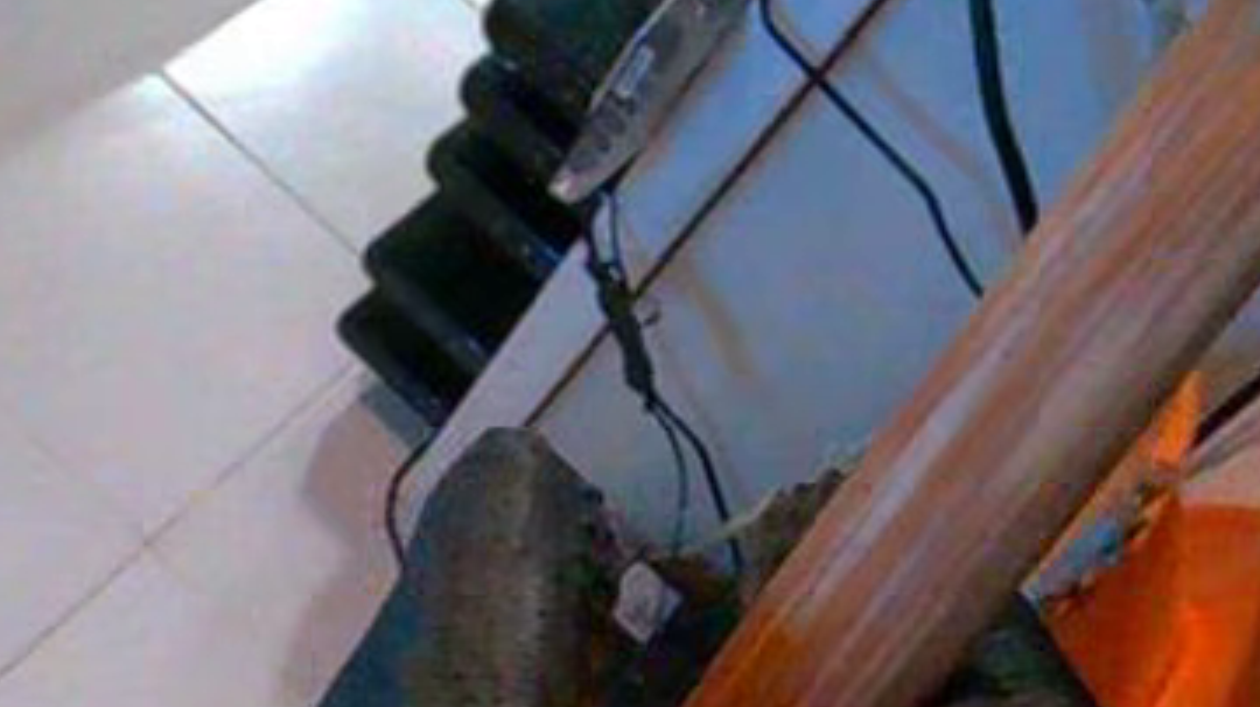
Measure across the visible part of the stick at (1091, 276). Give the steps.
Actual span: about 1.1 cm
Opposite edges: (1036, 232), (1194, 359)
Apparent span = sqrt((1194 - 1036)^2 + (359 - 232)^2) = 203 px
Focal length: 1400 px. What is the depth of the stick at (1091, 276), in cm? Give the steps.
Depth = focal length * actual span / apparent span = 1400 * 1.1 / 203 = 7.6 cm
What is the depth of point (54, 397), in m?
0.896
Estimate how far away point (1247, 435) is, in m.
0.470
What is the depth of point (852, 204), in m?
0.555
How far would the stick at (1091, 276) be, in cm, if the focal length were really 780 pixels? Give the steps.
Depth = focal length * actual span / apparent span = 780 * 1.1 / 203 = 4.2 cm
